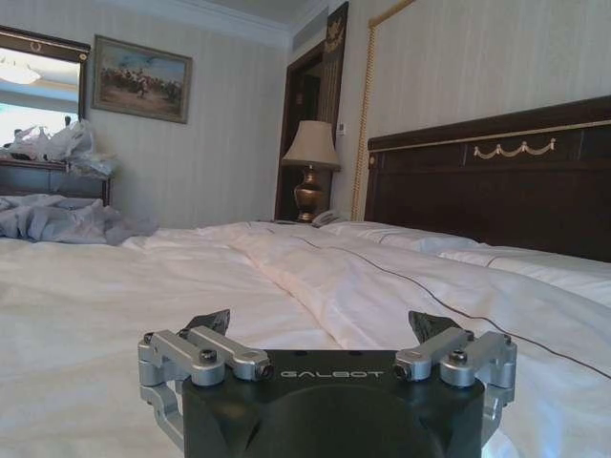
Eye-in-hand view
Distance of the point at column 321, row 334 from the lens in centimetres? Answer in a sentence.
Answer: The point at column 321, row 334 sits 50.3 centimetres from the camera.
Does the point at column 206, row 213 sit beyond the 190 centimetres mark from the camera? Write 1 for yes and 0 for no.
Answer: 1
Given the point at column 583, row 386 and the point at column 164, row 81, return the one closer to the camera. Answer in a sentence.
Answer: Of the point at column 583, row 386 and the point at column 164, row 81, the shallower in depth is the point at column 583, row 386.
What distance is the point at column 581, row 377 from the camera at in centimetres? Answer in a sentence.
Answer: From the lens, the point at column 581, row 377 is about 35.7 centimetres away.
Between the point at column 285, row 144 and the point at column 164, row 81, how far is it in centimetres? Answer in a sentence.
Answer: Taking depth into account, the point at column 164, row 81 and the point at column 285, row 144 are 126.0 centimetres apart.
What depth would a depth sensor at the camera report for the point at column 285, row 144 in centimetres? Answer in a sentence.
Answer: The distance between the lens and the point at column 285, row 144 is 380.0 centimetres.
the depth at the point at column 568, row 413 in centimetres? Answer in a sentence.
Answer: From the lens, the point at column 568, row 413 is about 31.3 centimetres away.
